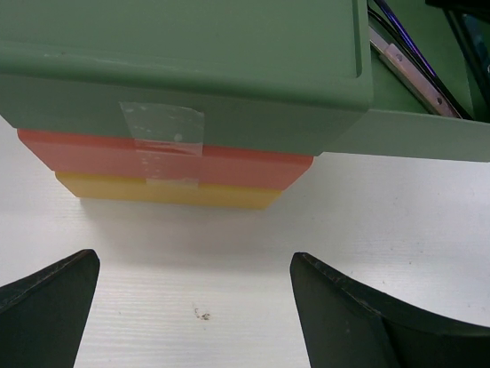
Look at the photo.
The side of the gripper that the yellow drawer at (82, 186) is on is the left.
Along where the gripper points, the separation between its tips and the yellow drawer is 13.6 centimeters.
